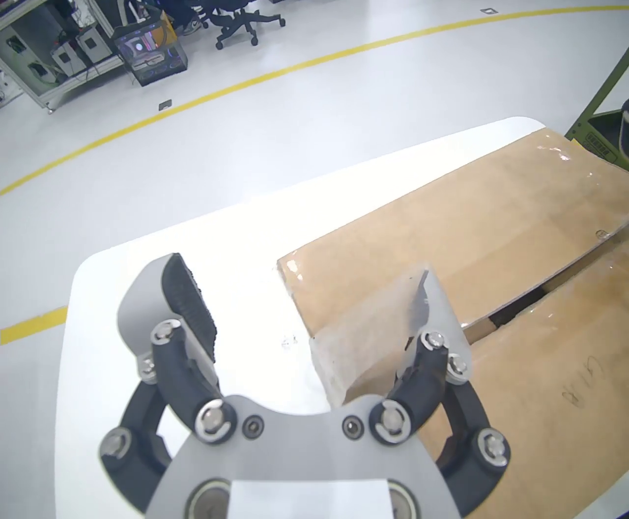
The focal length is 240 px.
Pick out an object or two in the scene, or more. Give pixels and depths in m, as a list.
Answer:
- box (467, 236): 0.184 m

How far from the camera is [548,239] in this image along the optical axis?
16.9cm

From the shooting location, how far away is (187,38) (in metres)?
2.291

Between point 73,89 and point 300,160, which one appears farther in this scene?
point 73,89

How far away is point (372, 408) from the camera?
6.1 cm

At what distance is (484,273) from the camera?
0.168 meters

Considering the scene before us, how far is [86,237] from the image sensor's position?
131.3 cm

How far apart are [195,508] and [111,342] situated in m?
0.457

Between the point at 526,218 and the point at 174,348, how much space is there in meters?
0.253

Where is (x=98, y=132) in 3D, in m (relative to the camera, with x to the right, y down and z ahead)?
(-1.675, -1.038, 1.769)

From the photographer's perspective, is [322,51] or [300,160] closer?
[300,160]

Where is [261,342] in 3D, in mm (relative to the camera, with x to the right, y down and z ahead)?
(-65, 118, 340)

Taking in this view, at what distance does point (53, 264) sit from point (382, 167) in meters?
1.824

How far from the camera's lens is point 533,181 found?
0.642ft

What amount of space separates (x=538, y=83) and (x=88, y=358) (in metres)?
2.501

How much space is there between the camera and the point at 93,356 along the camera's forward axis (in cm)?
37.2

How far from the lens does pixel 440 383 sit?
2.74 inches
